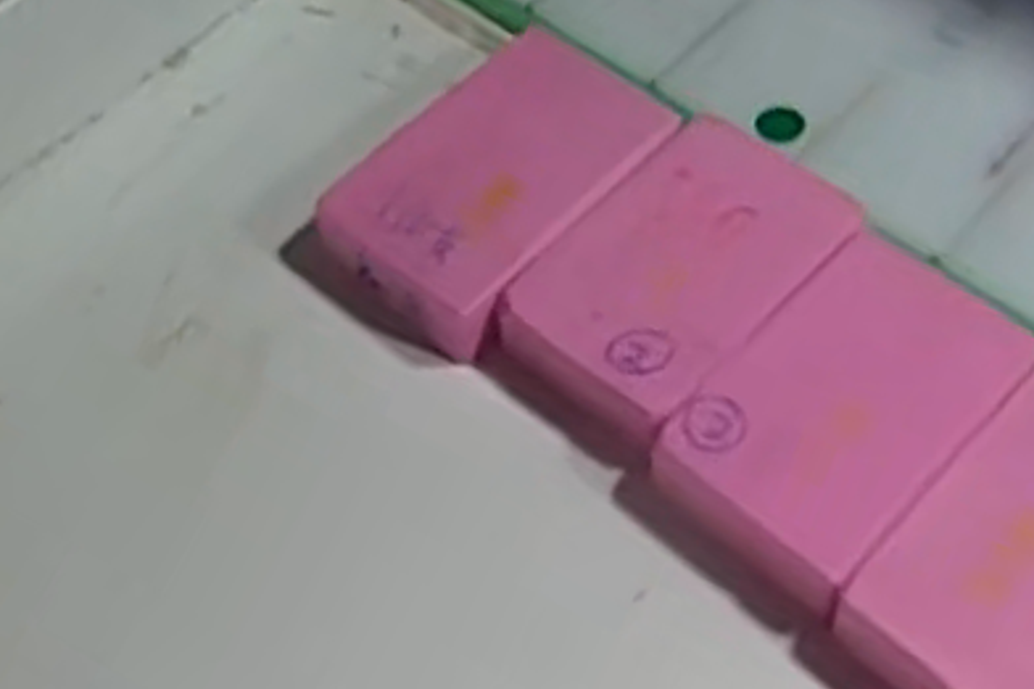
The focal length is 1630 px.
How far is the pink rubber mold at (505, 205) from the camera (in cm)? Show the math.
Endpoints: (594, 59), (371, 304)
True size ≈ 7.1 cm
Size in the image = sqrt((594 - 371)^2 + (304 - 59)^2) = 331 px
Distance = focal length * true size / size in the image = 1630 * 7.1 / 331 = 35.0 cm
